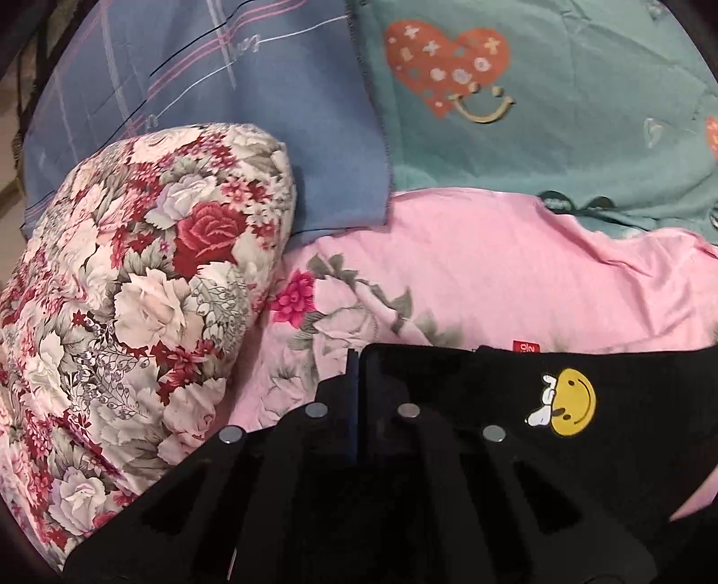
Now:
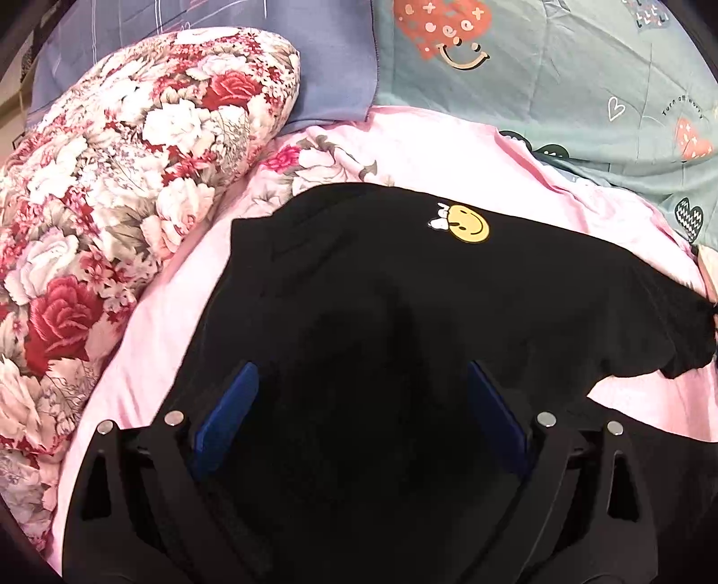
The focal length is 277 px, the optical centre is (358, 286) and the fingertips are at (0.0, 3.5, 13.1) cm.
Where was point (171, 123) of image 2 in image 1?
[144, 315]
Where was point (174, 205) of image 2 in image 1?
[184, 419]
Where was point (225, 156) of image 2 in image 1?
[224, 336]
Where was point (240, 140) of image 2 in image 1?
[237, 305]
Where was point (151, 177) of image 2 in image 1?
[146, 397]
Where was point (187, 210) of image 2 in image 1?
[201, 414]
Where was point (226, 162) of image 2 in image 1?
[227, 341]
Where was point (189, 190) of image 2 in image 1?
[195, 395]
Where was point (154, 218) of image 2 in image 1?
[168, 438]
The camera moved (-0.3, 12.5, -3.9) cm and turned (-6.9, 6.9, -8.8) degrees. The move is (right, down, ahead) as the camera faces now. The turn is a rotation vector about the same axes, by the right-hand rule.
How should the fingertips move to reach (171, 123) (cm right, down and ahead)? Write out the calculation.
In image 1: (144, 315)
Lens distortion: too large to triangulate
Estimated depth ~ 17.8 cm
Right of the camera ~ -17.3 cm
Down from the camera ~ -15.0 cm
Offset = (right, down, depth) - fingertips = (-17.3, -15.0, 17.8) - (0.0, 3.5, 13.1) = (-17.3, -18.5, 4.7) cm
Between the fingers? no
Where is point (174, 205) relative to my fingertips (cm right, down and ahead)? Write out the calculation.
In image 1: (184, 419)
Lens distortion: too large to triangulate
Estimated depth ~ 19.0 cm
Right of the camera ~ -15.7 cm
Down from the camera ~ -6.8 cm
Offset = (right, down, depth) - fingertips = (-15.7, -6.8, 19.0) - (0.0, 3.5, 13.1) = (-15.7, -10.3, 5.9) cm
Between the fingers? no
